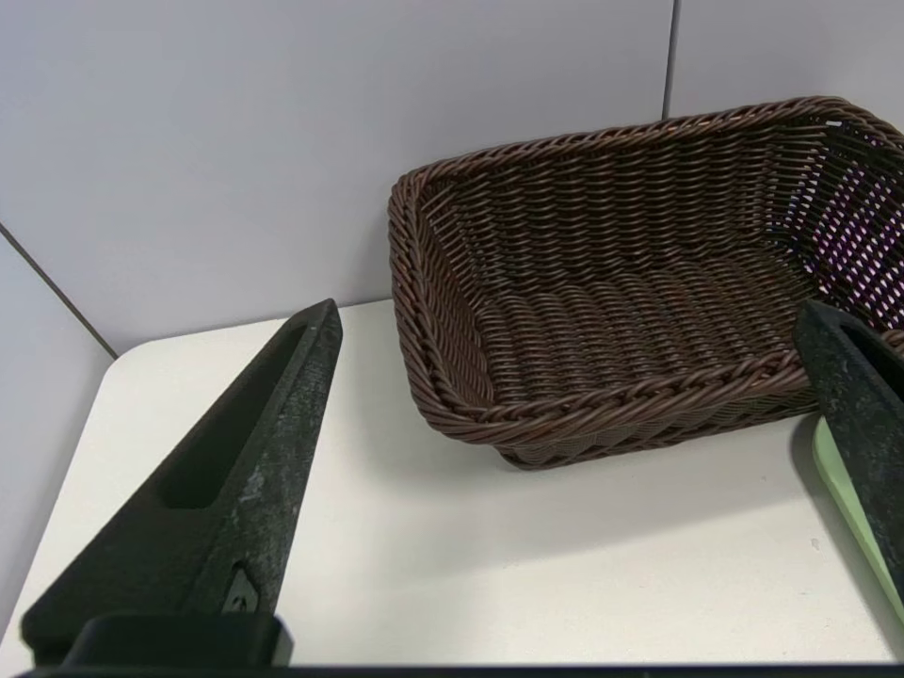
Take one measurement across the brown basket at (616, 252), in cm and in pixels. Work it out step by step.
True size: about 18.9 cm
Edge pixels: (690, 117), (746, 425)
Size in the image = sqrt((746 - 690)^2 + (425 - 117)^2) = 313 px
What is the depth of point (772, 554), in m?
0.30
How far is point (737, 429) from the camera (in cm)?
34.6
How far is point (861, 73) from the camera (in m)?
0.38
